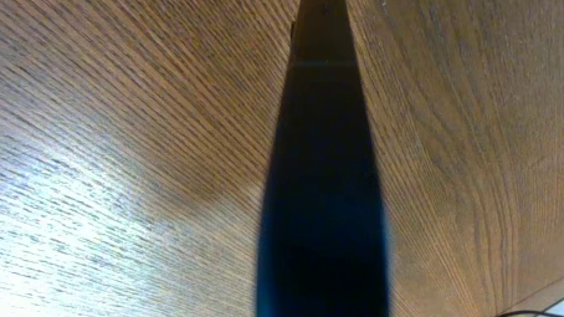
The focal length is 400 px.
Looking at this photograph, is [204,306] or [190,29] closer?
[190,29]

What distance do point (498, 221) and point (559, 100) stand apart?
0.104 meters

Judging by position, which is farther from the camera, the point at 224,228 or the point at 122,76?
the point at 224,228

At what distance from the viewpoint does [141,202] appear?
14.8cm

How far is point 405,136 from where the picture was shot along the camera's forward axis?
17.2cm

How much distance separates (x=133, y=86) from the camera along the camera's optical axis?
0.391 ft

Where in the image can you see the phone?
(323,179)

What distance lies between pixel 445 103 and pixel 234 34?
9.6 centimetres

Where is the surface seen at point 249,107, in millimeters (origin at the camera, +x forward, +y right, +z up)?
(136, -10, 17)

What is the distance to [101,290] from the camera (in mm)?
172

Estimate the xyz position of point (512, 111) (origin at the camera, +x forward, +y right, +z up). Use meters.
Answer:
(0.185, 0.112, 0.023)

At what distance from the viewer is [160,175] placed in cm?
14.3

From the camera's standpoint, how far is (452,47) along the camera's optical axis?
5.79 inches

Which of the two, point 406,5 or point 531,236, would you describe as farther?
point 531,236

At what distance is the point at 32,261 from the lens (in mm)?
150

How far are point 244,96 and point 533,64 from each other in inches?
5.10

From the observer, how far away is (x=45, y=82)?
111 mm

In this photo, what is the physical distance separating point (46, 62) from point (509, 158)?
0.215m
